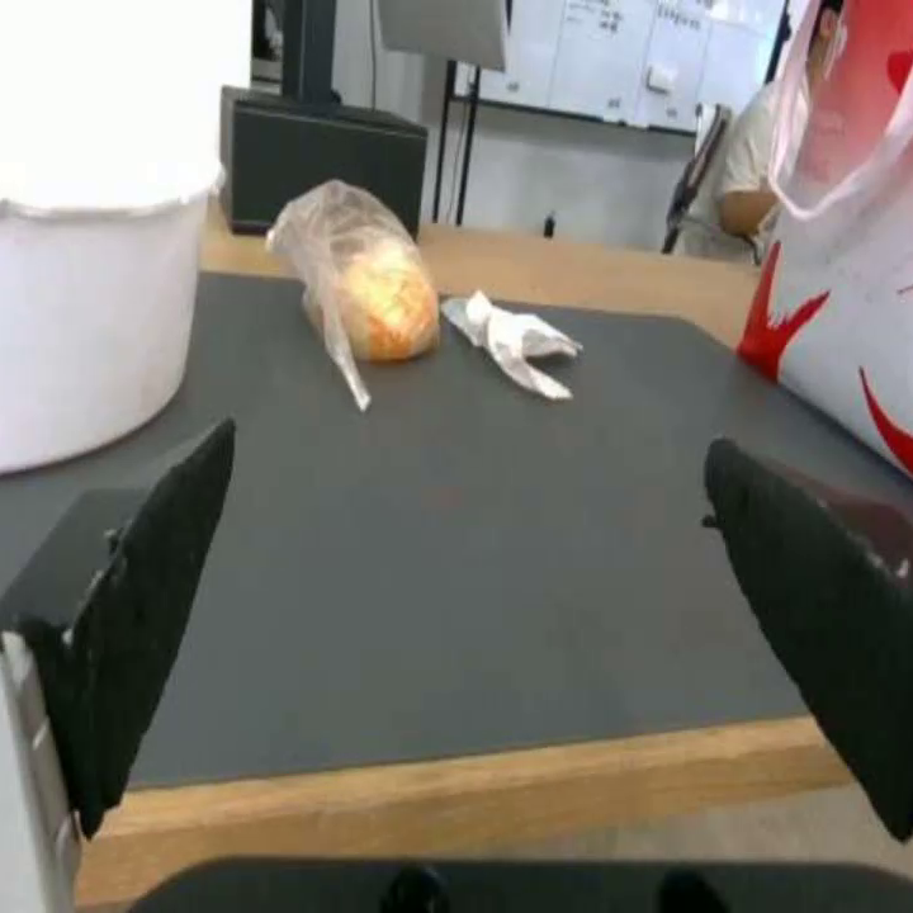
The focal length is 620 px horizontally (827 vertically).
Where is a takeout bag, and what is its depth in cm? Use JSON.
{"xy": [892, 302], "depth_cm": 38.0}
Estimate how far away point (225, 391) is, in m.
0.333
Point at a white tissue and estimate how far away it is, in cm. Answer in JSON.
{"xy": [511, 337], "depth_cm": 41.6}
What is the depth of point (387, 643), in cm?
21.6
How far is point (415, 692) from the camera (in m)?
0.201
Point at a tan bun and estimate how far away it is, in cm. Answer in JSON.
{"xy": [389, 299], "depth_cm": 38.4}
